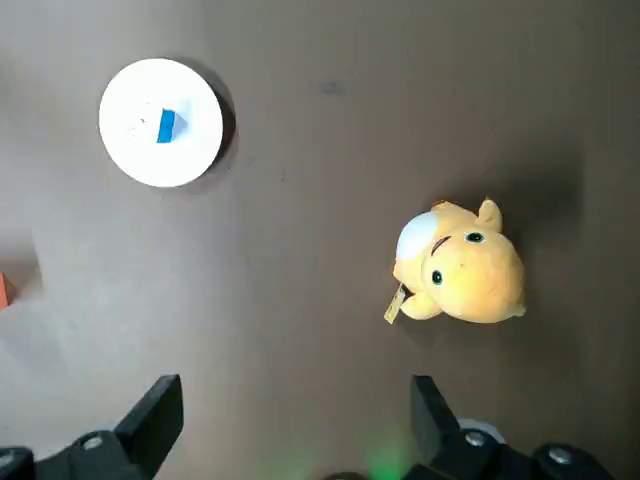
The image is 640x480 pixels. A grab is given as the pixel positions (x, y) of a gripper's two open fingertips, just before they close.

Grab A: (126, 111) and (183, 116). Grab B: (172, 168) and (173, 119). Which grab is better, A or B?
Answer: A

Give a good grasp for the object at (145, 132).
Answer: [[148, 148], [157, 98]]

